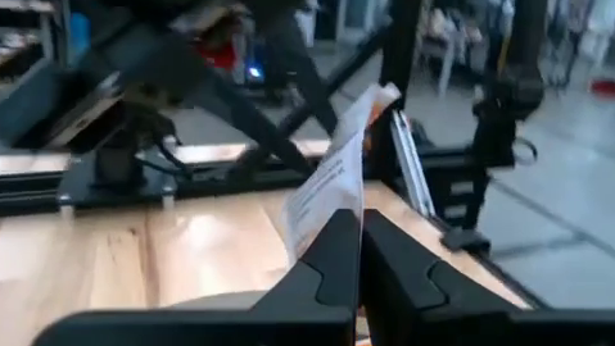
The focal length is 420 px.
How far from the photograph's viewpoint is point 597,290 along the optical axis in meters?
1.800

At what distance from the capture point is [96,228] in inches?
17.92

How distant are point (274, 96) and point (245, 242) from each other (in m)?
3.283

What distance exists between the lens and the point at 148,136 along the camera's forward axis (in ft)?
1.689

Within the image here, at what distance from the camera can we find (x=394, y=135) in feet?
1.944

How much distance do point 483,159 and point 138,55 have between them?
665 millimetres

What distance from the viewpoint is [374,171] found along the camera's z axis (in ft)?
2.066

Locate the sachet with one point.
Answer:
[340, 200]

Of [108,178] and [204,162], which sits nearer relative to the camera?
[108,178]

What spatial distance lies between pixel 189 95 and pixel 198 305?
0.246 m

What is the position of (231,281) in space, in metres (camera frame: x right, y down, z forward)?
(-0.071, 0.102, 0.396)

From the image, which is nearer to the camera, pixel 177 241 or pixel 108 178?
pixel 177 241

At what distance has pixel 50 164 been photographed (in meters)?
0.560

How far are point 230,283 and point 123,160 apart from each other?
208mm

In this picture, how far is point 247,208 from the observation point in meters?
0.524

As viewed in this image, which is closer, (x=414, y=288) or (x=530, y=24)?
(x=414, y=288)

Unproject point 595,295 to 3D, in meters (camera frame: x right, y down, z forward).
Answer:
(1.252, 0.534, 1.771)

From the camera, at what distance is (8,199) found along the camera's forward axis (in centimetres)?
46.4
